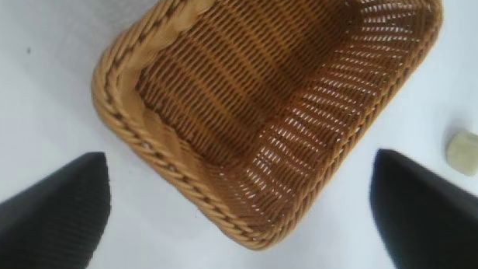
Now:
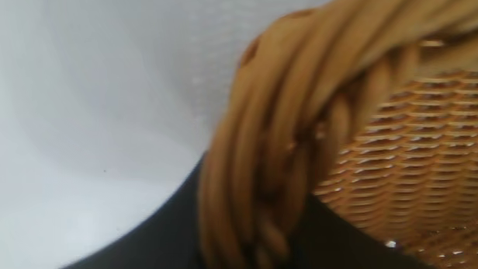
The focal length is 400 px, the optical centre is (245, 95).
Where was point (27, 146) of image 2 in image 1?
[59, 113]
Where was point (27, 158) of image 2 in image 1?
[58, 122]
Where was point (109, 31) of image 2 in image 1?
[106, 37]
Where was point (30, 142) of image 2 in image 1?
[61, 110]
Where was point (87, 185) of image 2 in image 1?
[96, 140]
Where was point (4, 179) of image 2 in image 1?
[43, 137]
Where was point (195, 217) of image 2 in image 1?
on the gripper
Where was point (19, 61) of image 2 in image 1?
[55, 57]
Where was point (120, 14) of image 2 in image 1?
[111, 27]
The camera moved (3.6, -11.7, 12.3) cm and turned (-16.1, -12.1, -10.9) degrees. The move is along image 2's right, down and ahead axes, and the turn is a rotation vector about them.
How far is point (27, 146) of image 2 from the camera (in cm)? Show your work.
Match in image 1: (59, 113)
Lens distortion: small
With the camera's turn undone = (59, 113) rotated by (16.1, 12.1, 10.9) degrees = (159, -25)
Parallax in y = -25 - 146 = -171 px
Pixels from centre = -25 - 95 = -120 px
Depth = (focal length · move down - pixels from centre · move ahead) / parallax = (400 · (-11.7) - (-120) · 12.3) / (-171) = (-4680 - (-1476)) / (-171) = -3204 / (-171) = 18.7 cm
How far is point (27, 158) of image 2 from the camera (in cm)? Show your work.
Match in image 1: (58, 122)
Lens distortion: small
With the camera's turn undone = (58, 122) rotated by (16.1, 12.1, 10.9) degrees = (158, -16)
Parallax in y = -16 - 158 = -174 px
Pixels from centre = -16 - 95 = -111 px
Depth = (focal length · move down - pixels from centre · move ahead) / parallax = (400 · (-11.7) - (-111) · 12.3) / (-174) = (-4680 - (-1365.3)) / (-174) = -3314.7 / (-174) = 19.1 cm
